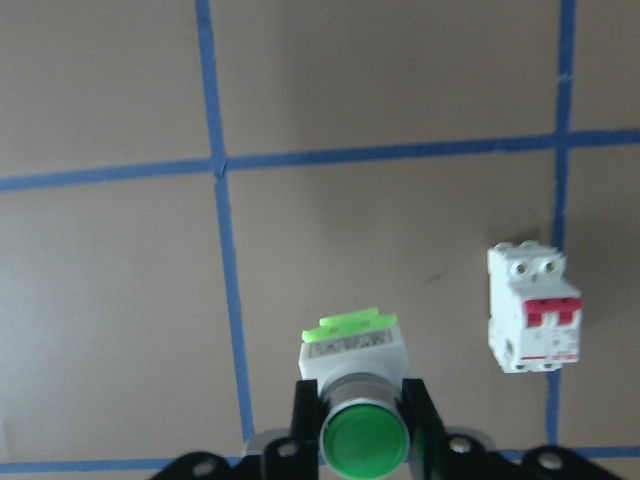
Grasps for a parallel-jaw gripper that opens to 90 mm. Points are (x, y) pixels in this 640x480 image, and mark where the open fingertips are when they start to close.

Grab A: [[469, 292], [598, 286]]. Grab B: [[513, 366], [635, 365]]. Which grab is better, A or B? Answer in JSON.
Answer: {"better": "A", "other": "finger_hits_object"}

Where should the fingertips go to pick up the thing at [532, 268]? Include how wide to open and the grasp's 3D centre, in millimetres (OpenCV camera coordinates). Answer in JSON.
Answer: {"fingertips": [[469, 316], [594, 309]], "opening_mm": 80, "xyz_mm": [136, 50, 305]}

